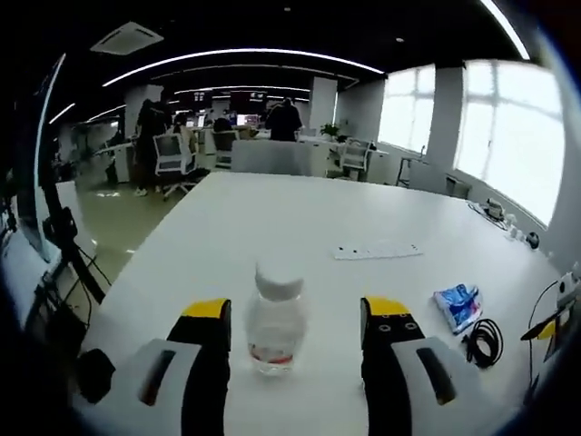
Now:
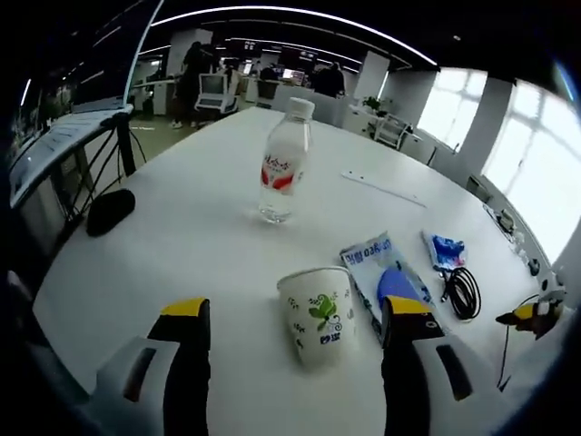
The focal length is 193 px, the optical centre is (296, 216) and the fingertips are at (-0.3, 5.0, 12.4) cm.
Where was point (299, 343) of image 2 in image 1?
out of view
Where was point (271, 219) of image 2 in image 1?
[272, 370]
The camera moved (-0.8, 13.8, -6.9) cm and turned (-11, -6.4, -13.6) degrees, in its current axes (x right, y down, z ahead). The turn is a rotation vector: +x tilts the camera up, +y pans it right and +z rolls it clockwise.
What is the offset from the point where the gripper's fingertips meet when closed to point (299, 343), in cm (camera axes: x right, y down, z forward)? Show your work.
Match in image 1: out of view, so can't triangulate
Depth by eye ≈ 13.7 cm
Right of the camera ≈ 0.3 cm
Down from the camera ≈ 10.8 cm
From the fingertips = (right, down, depth) - fingertips = (0.3, 10.8, 13.7) - (-0.3, 5.0, 12.4) = (0.6, 5.8, 1.3) cm
Between the fingers? no
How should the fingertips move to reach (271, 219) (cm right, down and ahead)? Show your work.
Match in image 1: (272, 370)
Lens distortion: too large to triangulate
Depth by eye ≈ 28.0 cm
Right of the camera = (x - centre x) * depth / focal length = (271 - 296) * 28.0 / 193 = -3.6 cm
Down from the camera = (y - centre y) * depth / focal length = (219 - 216) * 28.0 / 193 = 0.4 cm
From the fingertips = (right, down, depth) - fingertips = (-3.6, 0.4, 28.0) - (-0.3, 5.0, 12.4) = (-3.3, -4.6, 15.6) cm
Between the fingers? no
